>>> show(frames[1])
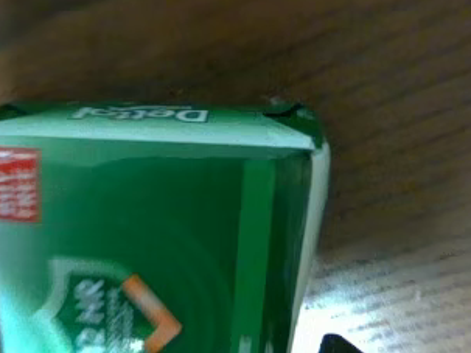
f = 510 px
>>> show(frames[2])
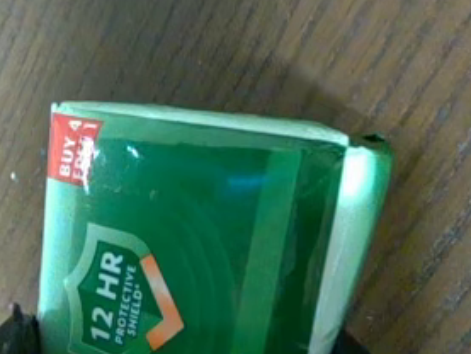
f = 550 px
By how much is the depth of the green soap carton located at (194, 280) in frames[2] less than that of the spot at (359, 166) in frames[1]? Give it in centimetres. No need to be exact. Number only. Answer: 2
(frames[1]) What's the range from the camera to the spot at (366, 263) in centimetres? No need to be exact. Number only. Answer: 11
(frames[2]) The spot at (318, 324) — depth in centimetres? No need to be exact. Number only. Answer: 8
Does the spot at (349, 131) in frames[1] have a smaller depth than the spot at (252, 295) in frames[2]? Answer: No.
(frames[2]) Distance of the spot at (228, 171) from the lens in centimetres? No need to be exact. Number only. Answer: 7
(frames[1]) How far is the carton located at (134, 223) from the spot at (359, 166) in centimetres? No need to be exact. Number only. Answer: 5
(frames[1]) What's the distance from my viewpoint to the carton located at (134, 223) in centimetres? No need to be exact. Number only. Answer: 7
